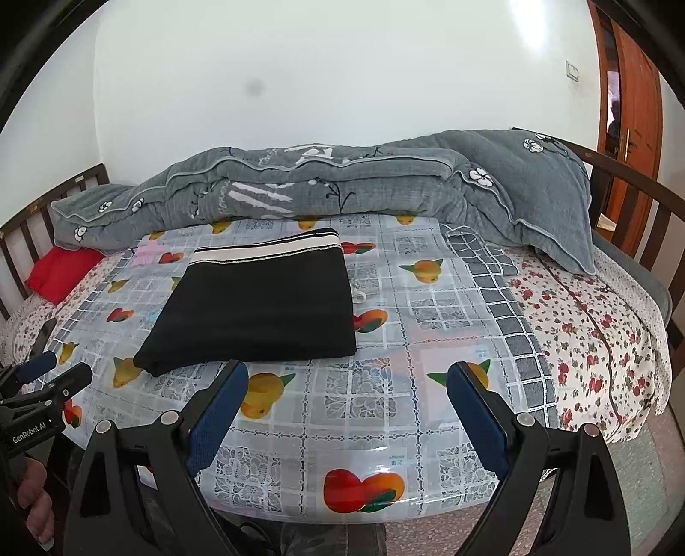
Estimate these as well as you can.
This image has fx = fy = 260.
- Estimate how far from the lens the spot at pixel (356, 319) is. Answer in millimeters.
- approx. 382 millimeters
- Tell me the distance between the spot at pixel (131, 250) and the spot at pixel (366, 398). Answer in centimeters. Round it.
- approx. 81 centimeters
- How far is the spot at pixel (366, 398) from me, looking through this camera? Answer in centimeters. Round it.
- approx. 28 centimeters
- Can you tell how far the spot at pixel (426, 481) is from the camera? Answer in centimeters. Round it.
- approx. 21 centimeters
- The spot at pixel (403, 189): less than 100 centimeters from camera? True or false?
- true
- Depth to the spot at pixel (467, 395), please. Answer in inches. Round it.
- approx. 3 inches
